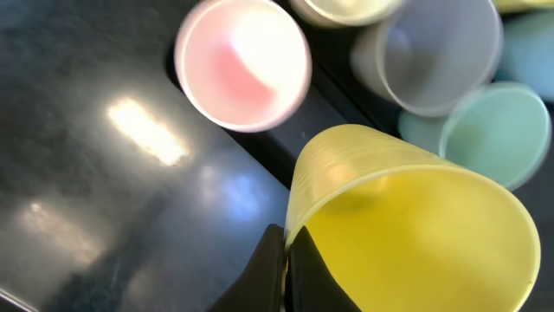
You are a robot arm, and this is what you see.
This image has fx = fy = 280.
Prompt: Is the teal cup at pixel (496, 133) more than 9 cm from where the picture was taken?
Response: Yes.

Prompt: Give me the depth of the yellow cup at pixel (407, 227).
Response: From the viewpoint of this photo, the yellow cup at pixel (407, 227) is 13 cm away.

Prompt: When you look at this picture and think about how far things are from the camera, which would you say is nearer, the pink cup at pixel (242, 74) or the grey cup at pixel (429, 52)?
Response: Of the pink cup at pixel (242, 74) and the grey cup at pixel (429, 52), the camera is closer to the pink cup.

